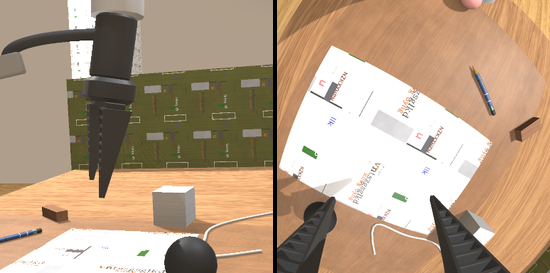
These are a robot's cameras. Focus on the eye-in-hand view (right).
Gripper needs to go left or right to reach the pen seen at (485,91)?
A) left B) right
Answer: B
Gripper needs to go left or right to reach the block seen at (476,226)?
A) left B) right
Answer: B
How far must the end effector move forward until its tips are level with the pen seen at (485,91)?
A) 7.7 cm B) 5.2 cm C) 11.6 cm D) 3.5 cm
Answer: C
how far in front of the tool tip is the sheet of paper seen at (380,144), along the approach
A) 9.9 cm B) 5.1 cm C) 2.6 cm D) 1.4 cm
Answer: A
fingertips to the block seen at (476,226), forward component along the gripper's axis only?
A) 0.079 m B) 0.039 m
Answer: B
